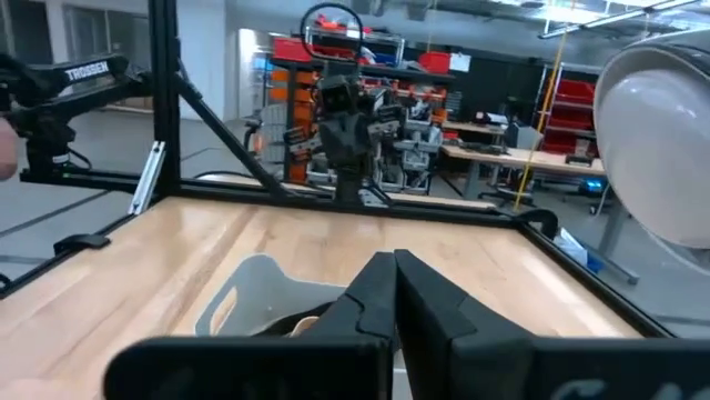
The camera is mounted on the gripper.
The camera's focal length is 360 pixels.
Kindly provide the distance between the spot at pixel [581, 16] and the dark bar seen at [94, 72]. In mm, please. Return JSON.
Answer: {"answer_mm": 5221}
How long would a straight line from the spot at pixel [186, 97] to the spot at pixel [485, 320] be? In mm, please. Return JSON.
Answer: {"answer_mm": 709}
Determine the distance from the spot at pixel [185, 273] to the spot at pixel [567, 119]. In mm, please. Return JSON.
Answer: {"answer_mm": 4479}
